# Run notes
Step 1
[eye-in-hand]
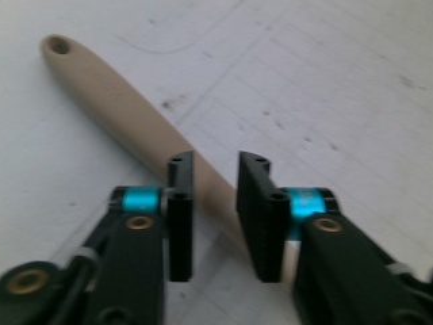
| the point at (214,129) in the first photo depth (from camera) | 0.146 m. |
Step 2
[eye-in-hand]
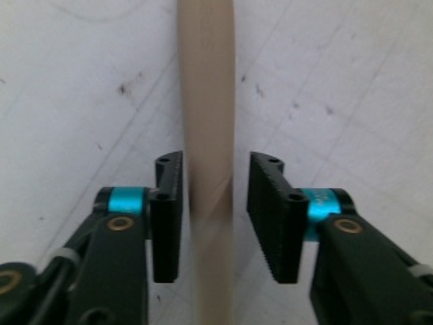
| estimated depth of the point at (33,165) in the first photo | 0.120 m. |
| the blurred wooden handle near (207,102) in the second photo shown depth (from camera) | 0.095 m. |
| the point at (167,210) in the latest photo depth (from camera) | 0.069 m. |
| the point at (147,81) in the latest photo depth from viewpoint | 0.126 m. |
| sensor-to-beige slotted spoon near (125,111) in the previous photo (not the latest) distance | 0.107 m. |
